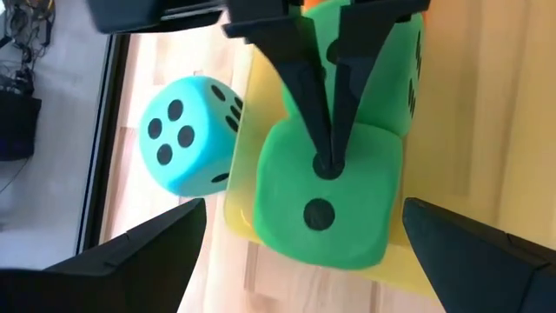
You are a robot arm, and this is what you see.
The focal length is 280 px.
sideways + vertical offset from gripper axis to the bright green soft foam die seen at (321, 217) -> Go 11 mm to the right and 24 mm down.
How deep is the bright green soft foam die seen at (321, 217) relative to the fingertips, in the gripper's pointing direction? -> 32 mm in the pointing direction.
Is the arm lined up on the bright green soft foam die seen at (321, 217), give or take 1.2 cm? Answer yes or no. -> No.
